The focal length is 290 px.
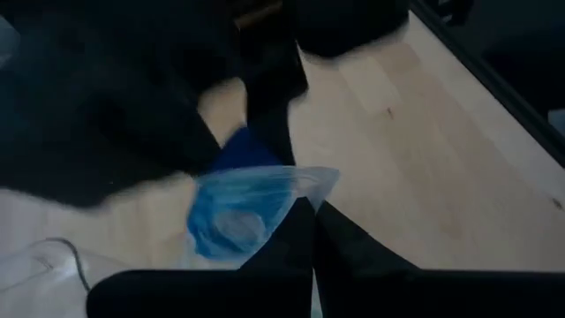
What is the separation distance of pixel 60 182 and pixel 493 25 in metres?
0.418

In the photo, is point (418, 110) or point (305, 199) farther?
point (418, 110)

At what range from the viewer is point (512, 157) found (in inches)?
9.86

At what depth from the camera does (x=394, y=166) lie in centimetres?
27.1

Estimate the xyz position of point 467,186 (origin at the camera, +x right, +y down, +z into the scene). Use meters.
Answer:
(0.160, 0.022, 0.248)

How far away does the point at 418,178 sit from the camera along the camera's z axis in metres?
0.261

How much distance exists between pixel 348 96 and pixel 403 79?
0.063 metres

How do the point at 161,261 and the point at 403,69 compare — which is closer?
the point at 161,261

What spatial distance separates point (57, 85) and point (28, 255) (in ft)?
1.239

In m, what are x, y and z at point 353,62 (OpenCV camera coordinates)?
(0.083, -0.119, 0.342)

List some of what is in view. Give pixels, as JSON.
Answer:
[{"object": "clear plastic bag", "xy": [305, 180]}]

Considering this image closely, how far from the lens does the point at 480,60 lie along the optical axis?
0.987ft

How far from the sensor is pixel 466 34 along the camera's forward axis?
32.1cm

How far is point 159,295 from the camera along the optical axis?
35 millimetres

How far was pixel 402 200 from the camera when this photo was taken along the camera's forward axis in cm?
25.5

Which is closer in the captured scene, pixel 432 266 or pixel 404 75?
pixel 432 266

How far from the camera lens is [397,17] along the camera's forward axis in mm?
93

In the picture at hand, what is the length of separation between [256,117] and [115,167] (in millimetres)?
72
